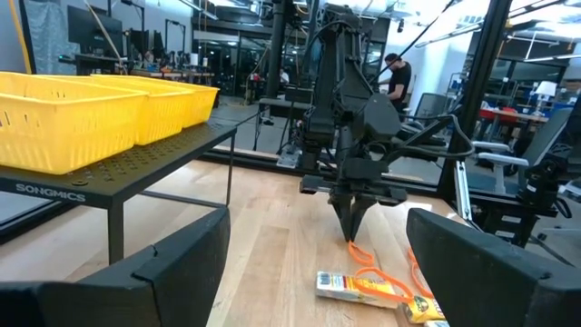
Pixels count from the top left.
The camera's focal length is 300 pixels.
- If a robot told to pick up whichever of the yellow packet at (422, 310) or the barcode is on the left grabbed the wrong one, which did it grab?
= the yellow packet
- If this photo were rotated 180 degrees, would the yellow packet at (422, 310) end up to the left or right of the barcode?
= left
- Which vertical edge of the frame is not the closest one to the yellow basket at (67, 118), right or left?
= right
